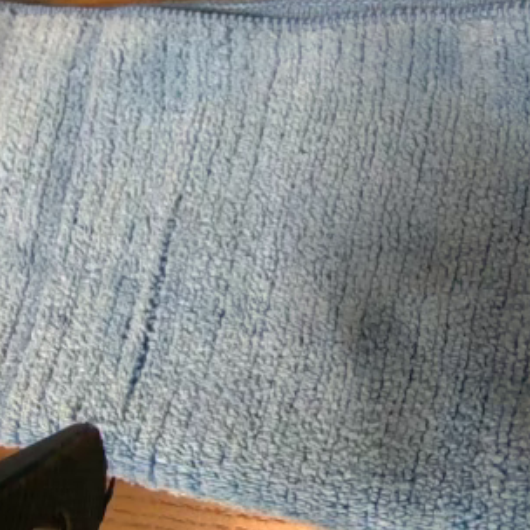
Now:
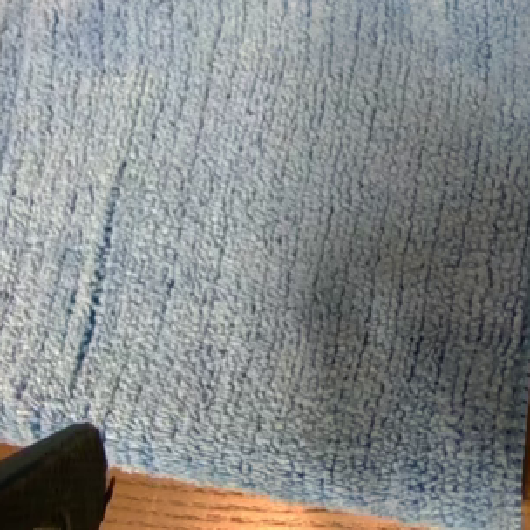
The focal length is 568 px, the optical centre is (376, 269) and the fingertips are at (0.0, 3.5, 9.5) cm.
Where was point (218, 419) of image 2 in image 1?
[265, 447]
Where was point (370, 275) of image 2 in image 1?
[416, 313]
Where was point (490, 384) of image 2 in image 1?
out of view
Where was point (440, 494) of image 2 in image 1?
out of view
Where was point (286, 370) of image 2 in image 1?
[333, 403]
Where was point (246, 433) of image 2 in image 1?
[293, 462]
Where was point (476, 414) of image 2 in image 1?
[521, 454]
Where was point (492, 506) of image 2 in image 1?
out of view
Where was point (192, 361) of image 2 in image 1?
[241, 390]
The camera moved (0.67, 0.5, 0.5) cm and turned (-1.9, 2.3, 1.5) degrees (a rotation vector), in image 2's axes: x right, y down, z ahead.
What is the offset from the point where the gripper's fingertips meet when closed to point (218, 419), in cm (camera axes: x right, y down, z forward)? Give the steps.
Match in image 1: (265, 447)
Lens distortion: small
Without the rotation = (265, 447) rotated by (1.9, -2.3, -1.5) degrees = (247, 431)
Shift in x = 247 - 218 = 29 px
Pixels from centre = 247 - 376 = -129 px
Depth = (focal length * move right - pixels from centre * move ahead) / shift = (568 * 0.67 - (-129) * 0.5) / 29 = (380.56 - (-64.5)) / 29 = 445.06 / 29 = 15.3 cm
Right of the camera = (x - centre x) * depth / focal length = (218 - 376) * 15.3 / 568 = -4.3 cm
Down from the camera = (y - centre y) * depth / focal length = (419 - 269) * 15.3 / 568 = 4.0 cm
Offset = (right, down, depth) - fingertips = (-4.3, 4.0, 15.3) - (0.0, 3.5, 9.5) = (-4.3, 0.5, 5.8) cm
Between the fingers? no
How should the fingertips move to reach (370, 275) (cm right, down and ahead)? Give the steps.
Match in image 1: (416, 313)
Lens distortion: small
Without the rotation = (416, 313) rotated by (1.9, -2.3, -1.5) degrees = (394, 293)
Shift in x = 394 - 370 = 24 px
Pixels from centre = 394 - 376 = 18 px
Depth = (focal length * move right - pixels from centre * move ahead) / shift = (568 * 0.67 - 18 * 0.5) / 24 = (380.56 - 9) / 24 = 371.56 / 24 = 15.5 cm
Right of the camera = (x - centre x) * depth / focal length = (370 - 376) * 15.5 / 568 = -0.2 cm
Down from the camera = (y - centre y) * depth / focal length = (275 - 269) * 15.5 / 568 = 0.2 cm
Offset = (right, down, depth) - fingertips = (-0.2, 0.2, 15.5) - (0.0, 3.5, 9.5) = (-0.2, -3.3, 6.0) cm
Between the fingers? no
